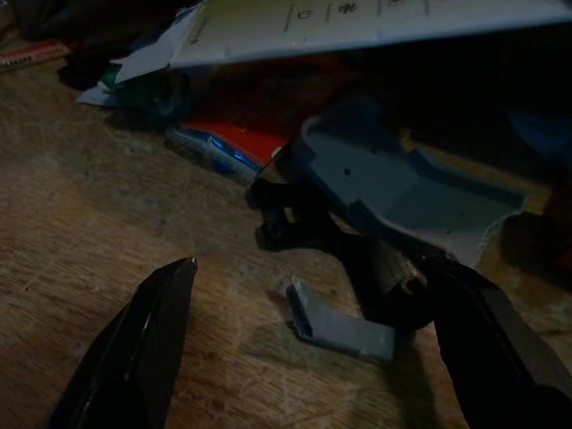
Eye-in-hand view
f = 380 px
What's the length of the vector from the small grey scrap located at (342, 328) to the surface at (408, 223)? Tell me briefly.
Looks like 5 centimeters.
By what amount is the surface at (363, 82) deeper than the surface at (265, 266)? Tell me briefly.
8 centimeters.
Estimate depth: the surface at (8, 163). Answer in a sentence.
I'd say 15 centimeters.
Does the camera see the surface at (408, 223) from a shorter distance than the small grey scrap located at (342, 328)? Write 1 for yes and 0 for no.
0
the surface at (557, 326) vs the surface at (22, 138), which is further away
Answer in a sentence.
That would be the surface at (22, 138).
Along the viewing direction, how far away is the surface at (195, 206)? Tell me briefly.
Maybe 14 centimeters.
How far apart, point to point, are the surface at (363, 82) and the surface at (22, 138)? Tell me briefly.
Best guess: 16 centimeters.
